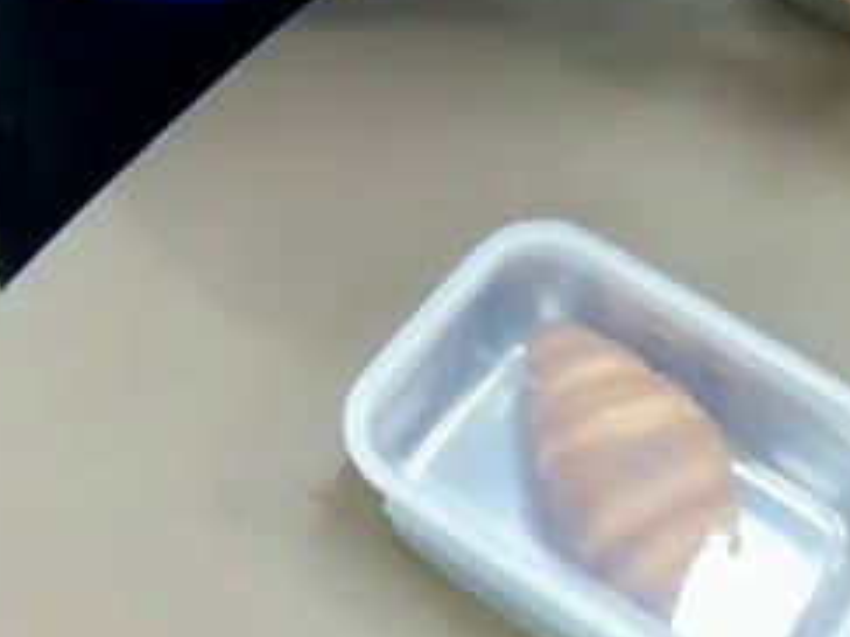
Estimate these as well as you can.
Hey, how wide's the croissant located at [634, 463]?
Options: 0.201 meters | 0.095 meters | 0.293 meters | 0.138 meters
0.095 meters
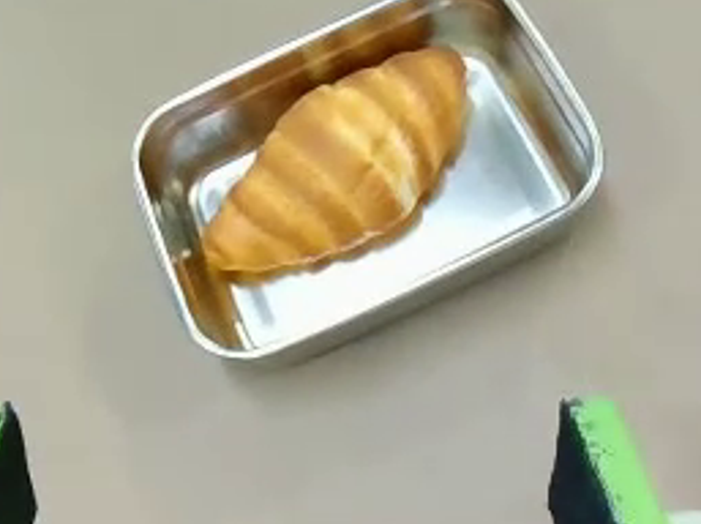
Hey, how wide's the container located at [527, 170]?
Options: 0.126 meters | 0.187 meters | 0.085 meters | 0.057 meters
0.126 meters
